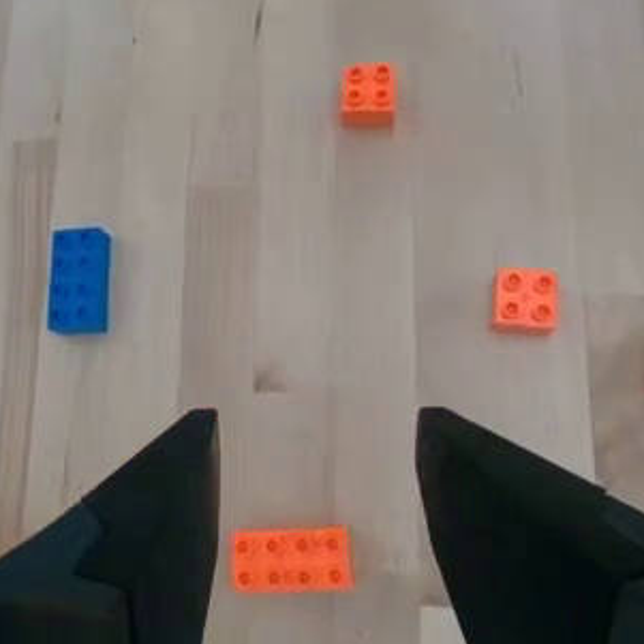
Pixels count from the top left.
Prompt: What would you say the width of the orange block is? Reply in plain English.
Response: My estimate is 32mm.

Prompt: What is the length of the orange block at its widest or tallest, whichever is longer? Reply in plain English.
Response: Around 65mm, longest side.

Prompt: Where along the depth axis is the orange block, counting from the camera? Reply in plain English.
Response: 371mm, roughly.

